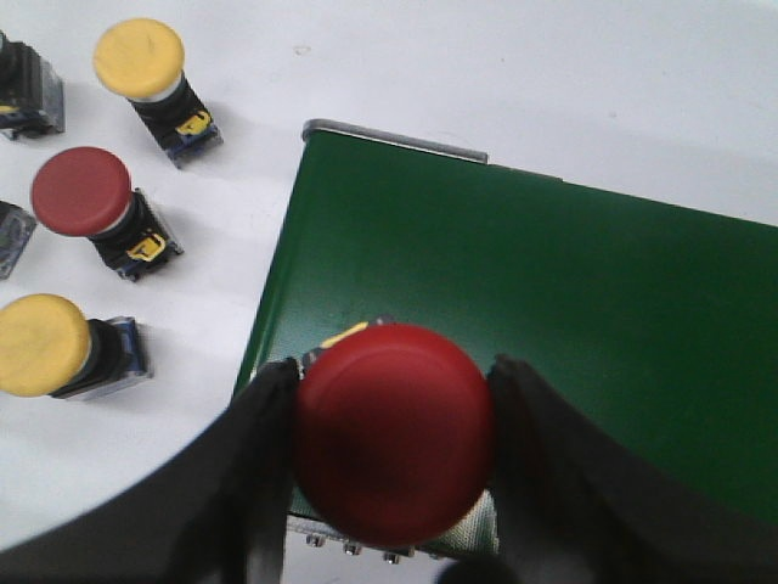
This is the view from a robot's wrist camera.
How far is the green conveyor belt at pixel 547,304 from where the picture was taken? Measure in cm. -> 24.0
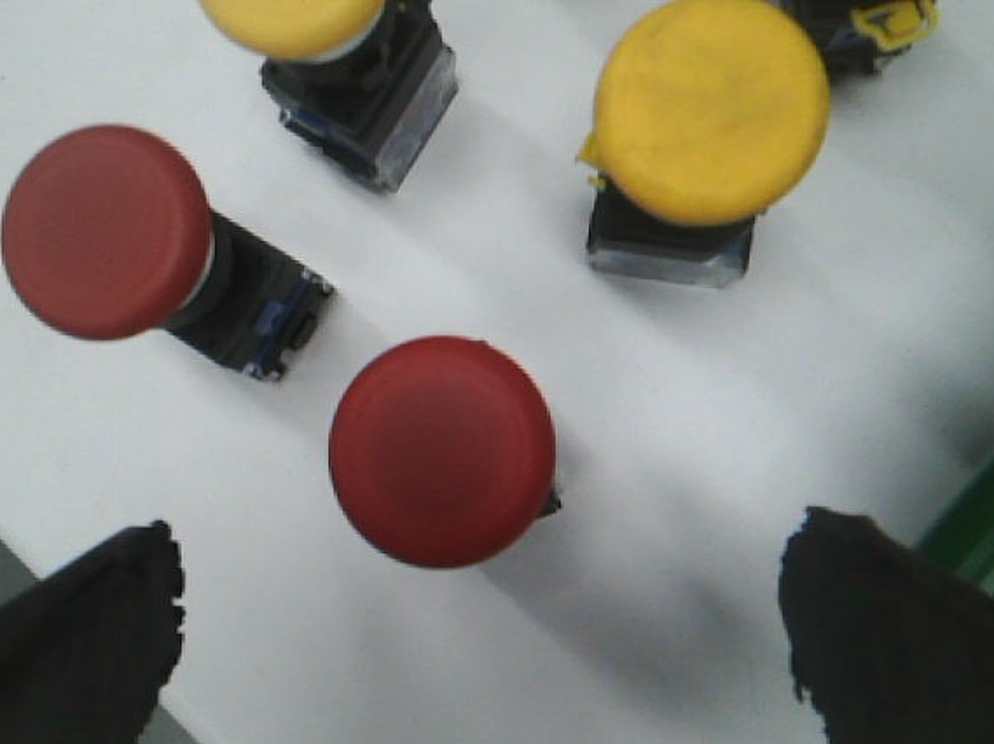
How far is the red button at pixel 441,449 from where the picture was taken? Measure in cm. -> 13.9
